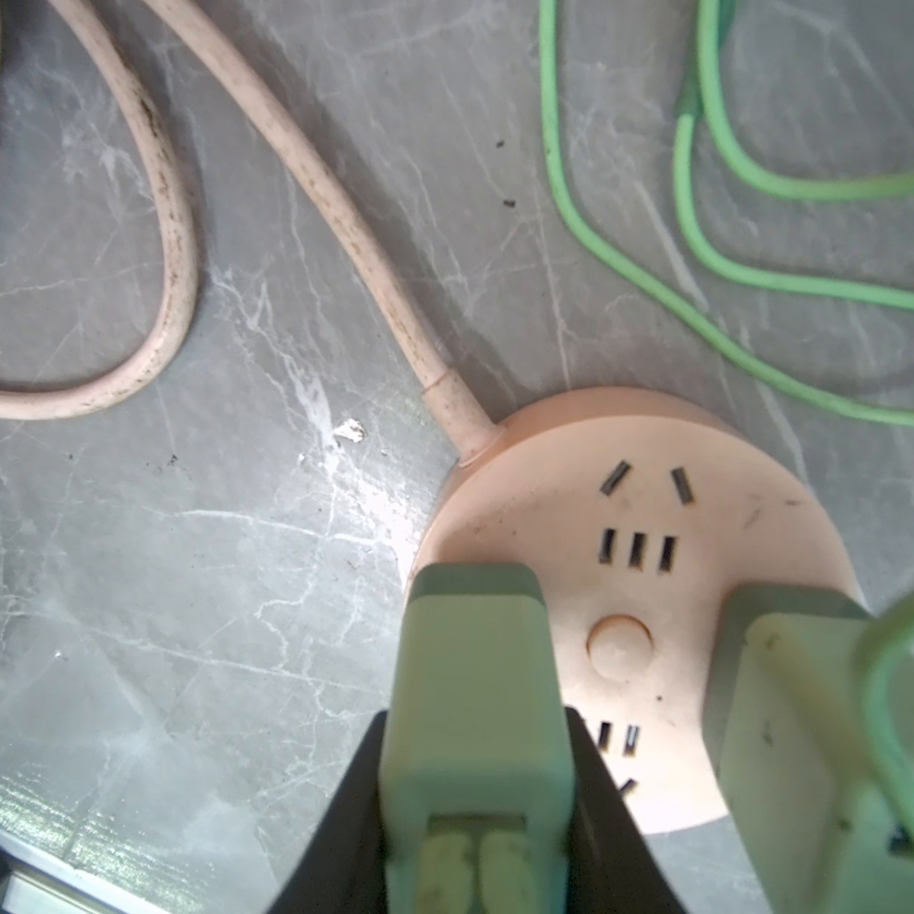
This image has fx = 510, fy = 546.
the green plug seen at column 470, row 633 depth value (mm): 87
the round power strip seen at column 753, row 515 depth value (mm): 103
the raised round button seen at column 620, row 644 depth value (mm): 109
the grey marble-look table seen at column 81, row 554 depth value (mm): 157
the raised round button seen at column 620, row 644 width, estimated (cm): 1.4
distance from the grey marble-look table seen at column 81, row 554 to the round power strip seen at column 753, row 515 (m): 0.186
